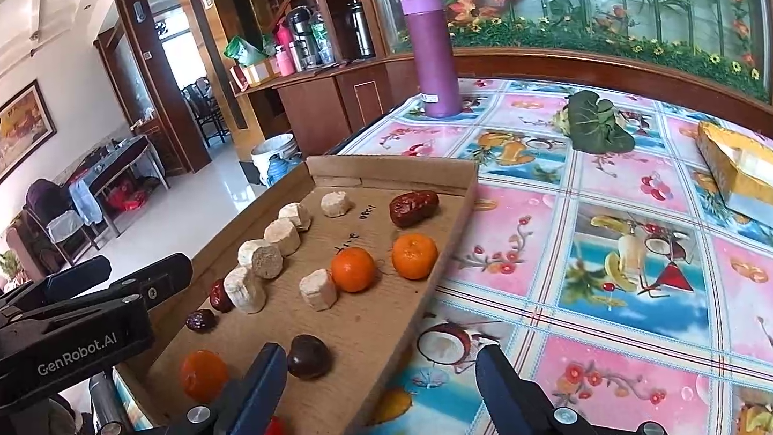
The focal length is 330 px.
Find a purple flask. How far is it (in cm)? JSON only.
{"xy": [433, 52], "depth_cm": 40.8}
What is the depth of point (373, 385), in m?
0.145
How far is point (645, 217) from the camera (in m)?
0.220
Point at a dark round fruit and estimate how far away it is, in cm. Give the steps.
Position in the image: (309, 356)
Endpoints: (310, 334), (310, 380)
Apparent span = 380 - 334 = 46 px
Real span ≈ 2.7 cm
Depth = focal length * real span / apparent span = 330 * 2.7 / 46 = 19.4 cm
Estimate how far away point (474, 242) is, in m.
0.253
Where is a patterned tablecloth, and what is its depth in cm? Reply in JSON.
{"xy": [653, 320], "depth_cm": 15.7}
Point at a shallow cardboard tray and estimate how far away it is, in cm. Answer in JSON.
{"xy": [380, 374], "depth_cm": 14.9}
